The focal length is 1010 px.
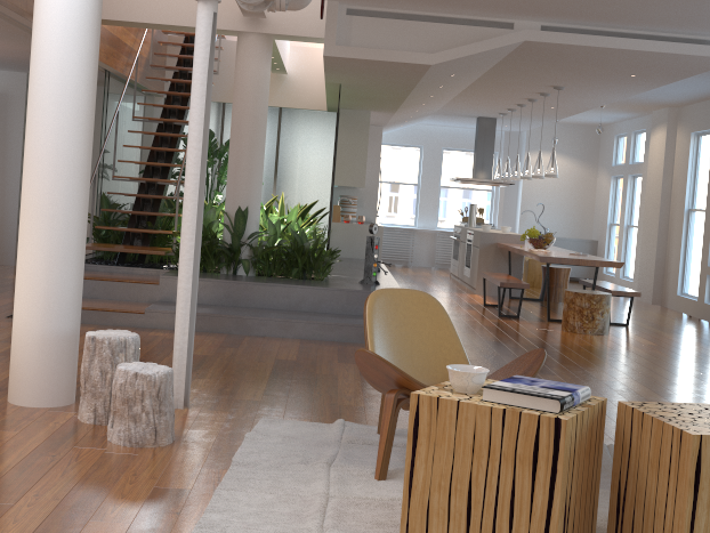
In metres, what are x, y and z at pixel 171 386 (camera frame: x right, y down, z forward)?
(-0.83, 0.54, 4.62)

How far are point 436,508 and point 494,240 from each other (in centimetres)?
1002

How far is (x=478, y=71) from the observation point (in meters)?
9.85

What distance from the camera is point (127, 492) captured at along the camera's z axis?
151 inches

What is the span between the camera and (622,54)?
834cm

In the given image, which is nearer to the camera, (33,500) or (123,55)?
(33,500)

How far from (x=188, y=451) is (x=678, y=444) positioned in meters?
2.19

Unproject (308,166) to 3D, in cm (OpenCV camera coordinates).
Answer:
(-62, -135, 1357)

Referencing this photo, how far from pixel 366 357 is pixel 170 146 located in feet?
23.5

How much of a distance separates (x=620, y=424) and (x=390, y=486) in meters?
1.04

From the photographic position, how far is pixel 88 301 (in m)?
8.40

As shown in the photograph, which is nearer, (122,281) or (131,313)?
(131,313)

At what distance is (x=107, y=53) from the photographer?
10.0m

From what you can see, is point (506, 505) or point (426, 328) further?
point (426, 328)

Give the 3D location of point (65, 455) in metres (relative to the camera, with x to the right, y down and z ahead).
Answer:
(-1.20, 0.78, 4.27)

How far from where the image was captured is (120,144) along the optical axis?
11499 millimetres

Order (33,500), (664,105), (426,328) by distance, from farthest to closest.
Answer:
(664,105) → (426,328) → (33,500)

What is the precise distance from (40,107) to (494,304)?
314 inches

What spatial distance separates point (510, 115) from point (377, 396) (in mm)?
9522

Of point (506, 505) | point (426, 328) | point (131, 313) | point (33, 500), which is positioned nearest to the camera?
point (506, 505)

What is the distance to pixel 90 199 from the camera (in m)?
13.4

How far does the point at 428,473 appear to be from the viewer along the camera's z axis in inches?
135

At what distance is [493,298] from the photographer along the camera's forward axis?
12.9 metres
